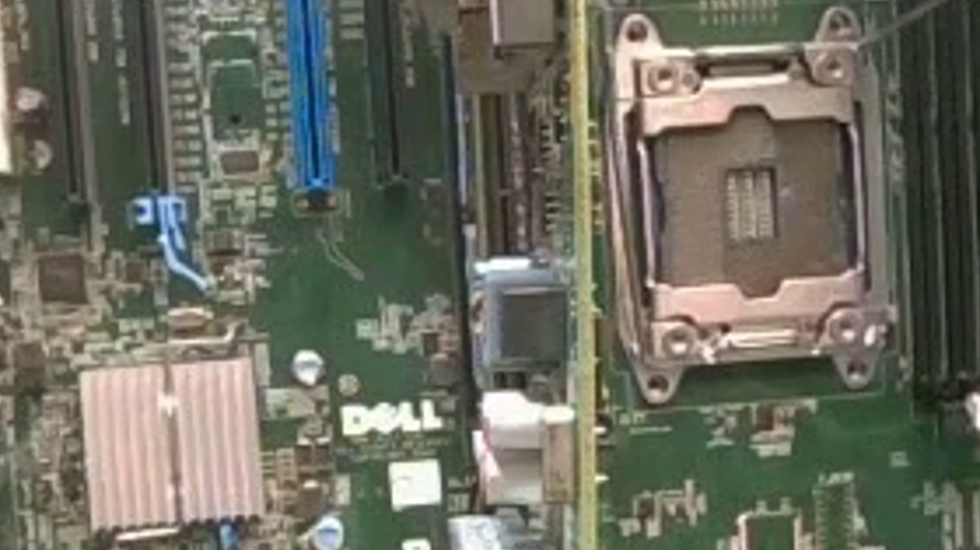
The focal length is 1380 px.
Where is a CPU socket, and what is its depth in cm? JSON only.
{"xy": [740, 152], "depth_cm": 36.9}
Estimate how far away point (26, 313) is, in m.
0.355
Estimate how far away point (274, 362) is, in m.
0.363
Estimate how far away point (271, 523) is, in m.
0.365
